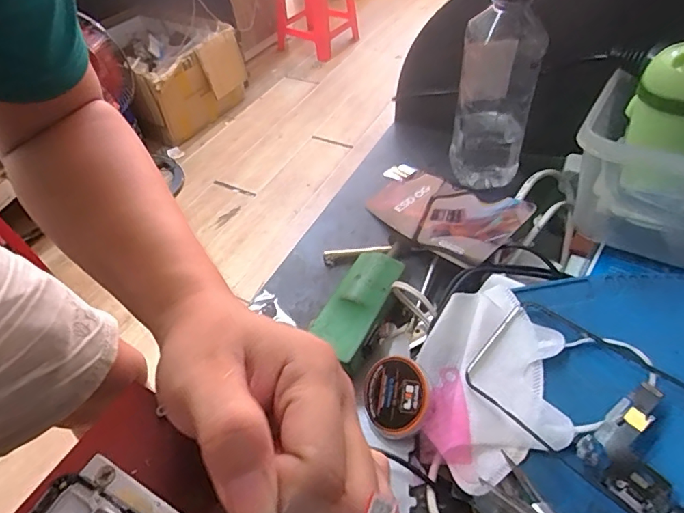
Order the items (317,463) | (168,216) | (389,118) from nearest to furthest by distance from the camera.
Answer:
(317,463) < (168,216) < (389,118)

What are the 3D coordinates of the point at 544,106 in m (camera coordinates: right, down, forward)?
(0.205, -0.152, 0.481)

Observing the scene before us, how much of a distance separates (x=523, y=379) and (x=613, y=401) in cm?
4.8

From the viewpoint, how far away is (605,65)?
39.3 cm

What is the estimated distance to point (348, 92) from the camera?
2.127 metres

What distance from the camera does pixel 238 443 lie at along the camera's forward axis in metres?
0.165

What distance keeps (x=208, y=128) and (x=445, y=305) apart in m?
1.910

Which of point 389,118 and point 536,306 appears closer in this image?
point 536,306

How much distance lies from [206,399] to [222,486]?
0.029 meters

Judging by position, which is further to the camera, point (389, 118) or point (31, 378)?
point (389, 118)

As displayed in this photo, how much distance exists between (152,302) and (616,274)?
0.291m

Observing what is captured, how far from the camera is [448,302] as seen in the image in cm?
32.8

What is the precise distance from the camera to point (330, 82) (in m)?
2.246

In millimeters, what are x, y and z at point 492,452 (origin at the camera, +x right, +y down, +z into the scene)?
(87, 113, 289)

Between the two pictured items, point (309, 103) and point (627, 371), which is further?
point (309, 103)

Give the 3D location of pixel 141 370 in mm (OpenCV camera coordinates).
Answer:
(-290, 164, 698)

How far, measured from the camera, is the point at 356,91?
214.0 cm

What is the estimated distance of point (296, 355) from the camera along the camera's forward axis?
0.657 feet

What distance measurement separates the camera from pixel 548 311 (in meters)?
0.315

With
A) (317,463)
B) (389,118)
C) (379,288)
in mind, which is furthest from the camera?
(389,118)

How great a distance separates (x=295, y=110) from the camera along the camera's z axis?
82.04 inches

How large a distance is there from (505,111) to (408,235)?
0.163 m

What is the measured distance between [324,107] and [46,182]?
6.078 ft
